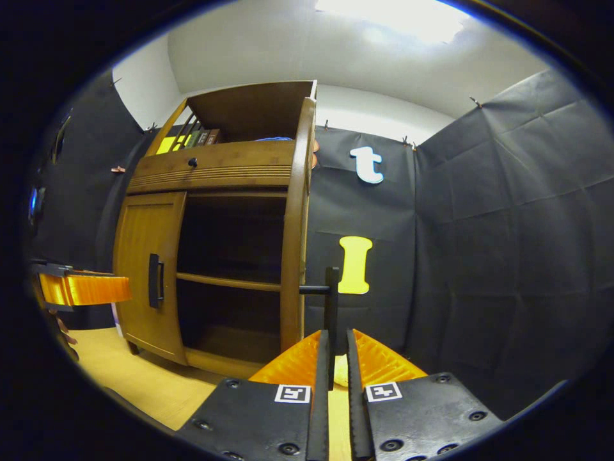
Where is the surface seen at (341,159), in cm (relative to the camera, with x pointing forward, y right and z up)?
(106.9, 18.2, 44.8)

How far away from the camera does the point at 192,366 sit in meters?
0.362

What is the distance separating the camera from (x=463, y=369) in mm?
444

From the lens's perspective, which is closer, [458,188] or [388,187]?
[458,188]

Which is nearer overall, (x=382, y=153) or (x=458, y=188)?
(x=458, y=188)

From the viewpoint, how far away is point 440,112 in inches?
65.64

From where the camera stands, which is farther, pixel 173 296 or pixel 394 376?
pixel 173 296

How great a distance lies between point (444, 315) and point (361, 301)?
398 millimetres

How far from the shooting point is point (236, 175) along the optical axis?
0.437m

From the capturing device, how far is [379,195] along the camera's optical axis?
3.310ft

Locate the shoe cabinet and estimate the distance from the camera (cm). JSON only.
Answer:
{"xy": [215, 168], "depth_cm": 44.6}

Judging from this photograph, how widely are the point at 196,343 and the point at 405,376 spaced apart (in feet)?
2.235

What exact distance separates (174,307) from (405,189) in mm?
1169

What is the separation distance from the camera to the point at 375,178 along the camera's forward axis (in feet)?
3.379

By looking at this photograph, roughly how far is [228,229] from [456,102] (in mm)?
2684

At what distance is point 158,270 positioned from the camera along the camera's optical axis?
0.379 meters

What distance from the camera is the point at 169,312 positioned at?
364 millimetres

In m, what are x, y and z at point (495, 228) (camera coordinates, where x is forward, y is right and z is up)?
(0.515, 0.682, 0.013)
